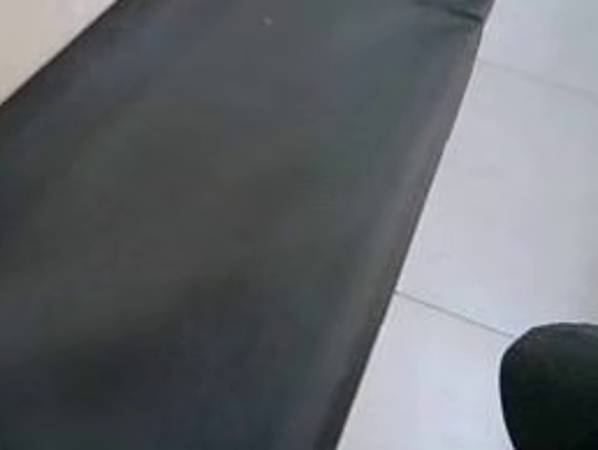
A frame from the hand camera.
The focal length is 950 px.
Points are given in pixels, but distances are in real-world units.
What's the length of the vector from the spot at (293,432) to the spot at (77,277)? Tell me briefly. Estimated: 2.0 inches.
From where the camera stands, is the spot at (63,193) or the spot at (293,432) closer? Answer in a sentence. Pretty sure it's the spot at (293,432).
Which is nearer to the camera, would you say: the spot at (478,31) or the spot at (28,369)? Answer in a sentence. That's the spot at (28,369).
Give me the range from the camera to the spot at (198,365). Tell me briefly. About 6.8 inches from the camera.
